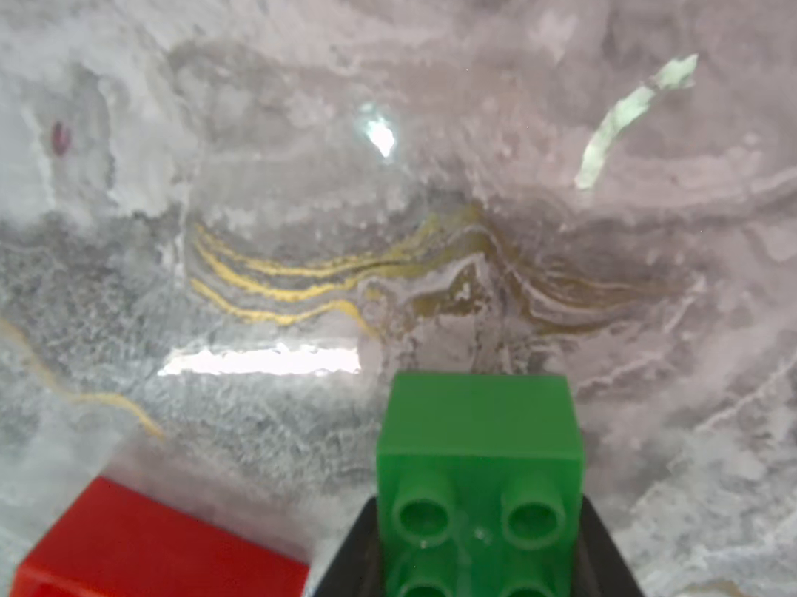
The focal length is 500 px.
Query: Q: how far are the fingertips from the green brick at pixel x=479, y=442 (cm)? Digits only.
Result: 3.1
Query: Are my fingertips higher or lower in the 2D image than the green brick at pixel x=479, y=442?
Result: lower
